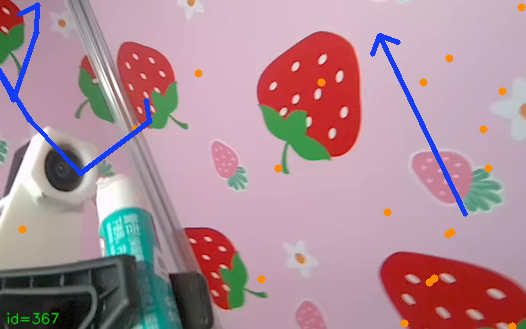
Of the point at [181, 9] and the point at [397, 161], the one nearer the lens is the point at [397, 161].
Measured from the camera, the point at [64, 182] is 19.4cm away.
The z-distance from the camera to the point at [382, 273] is 71.9cm.
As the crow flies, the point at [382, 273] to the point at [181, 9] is 49.5cm.
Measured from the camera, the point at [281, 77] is 70.4cm away.
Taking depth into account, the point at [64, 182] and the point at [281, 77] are 53.9cm apart.
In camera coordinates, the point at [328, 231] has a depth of 74.8cm.
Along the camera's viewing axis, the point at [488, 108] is 57.0cm out.
